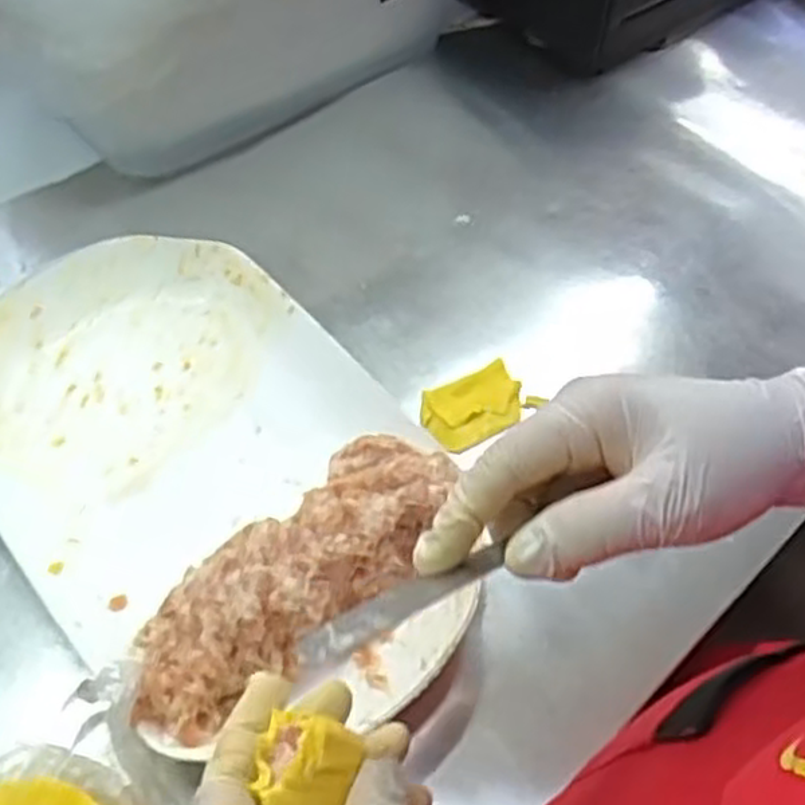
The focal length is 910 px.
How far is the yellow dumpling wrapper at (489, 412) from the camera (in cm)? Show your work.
Opposite edges: (427, 431), (519, 381)
Physical size ≈ 6.3 cm
Size in the image = √((519 - 427)² + (431 - 381)²) = 105 px
Depth = focal length · physical size / size in the image = 910 · 6.3 / 105 = 54.6 cm
